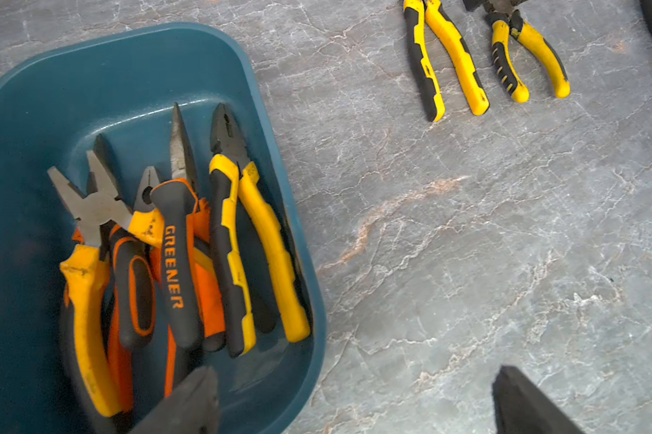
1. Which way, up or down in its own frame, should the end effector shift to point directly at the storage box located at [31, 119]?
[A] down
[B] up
B
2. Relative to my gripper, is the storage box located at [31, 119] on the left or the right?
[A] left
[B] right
A
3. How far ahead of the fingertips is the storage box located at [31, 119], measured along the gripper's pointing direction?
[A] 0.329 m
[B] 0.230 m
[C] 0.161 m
C
